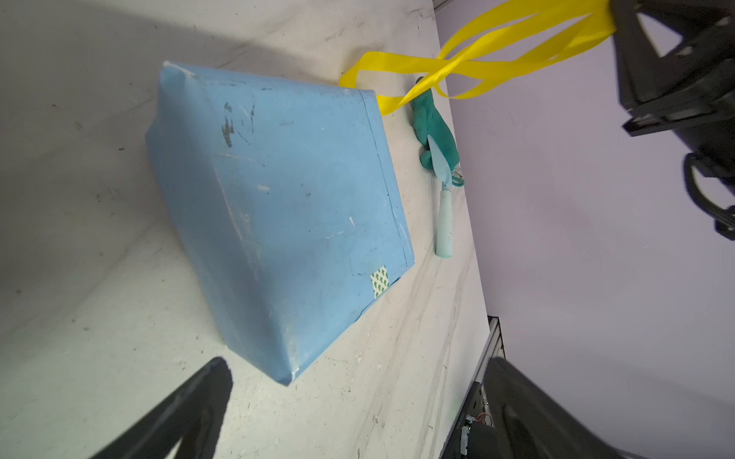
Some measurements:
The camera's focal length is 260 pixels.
Where is the light blue gift box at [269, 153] left-right relative to the gripper fingers, and how far in cm? Number only. Use signs: + is right. -4.3
How far is it, along the gripper's heading, from the fingertips to the light blue gift box in cm? Number only. 5.9
